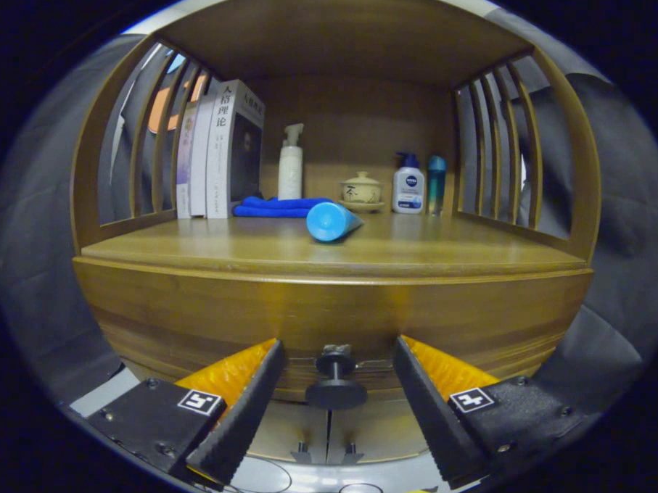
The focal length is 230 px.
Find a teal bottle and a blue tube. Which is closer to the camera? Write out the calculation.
Teal bottle: pixel (436, 182), depth ≈ 43.8 cm
Blue tube: pixel (333, 221), depth ≈ 17.1 cm
Comparison: 17.1 < 43.8
Answer: blue tube
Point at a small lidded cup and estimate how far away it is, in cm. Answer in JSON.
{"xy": [362, 191], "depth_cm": 38.5}
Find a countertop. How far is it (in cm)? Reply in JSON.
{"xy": [333, 251], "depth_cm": 15.5}
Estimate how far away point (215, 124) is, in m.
0.261
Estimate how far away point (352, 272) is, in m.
0.129
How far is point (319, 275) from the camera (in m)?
0.128
